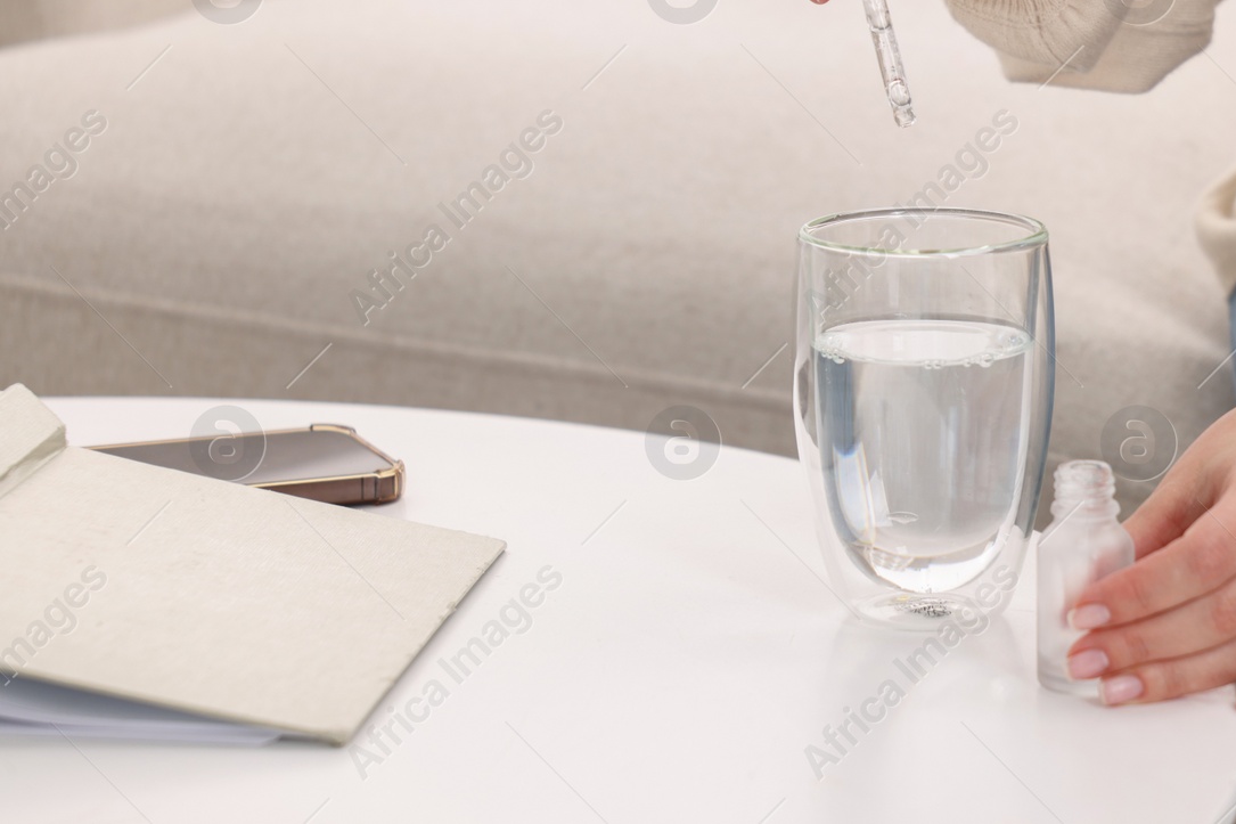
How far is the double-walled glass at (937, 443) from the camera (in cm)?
157.6
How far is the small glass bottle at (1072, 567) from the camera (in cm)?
156.7
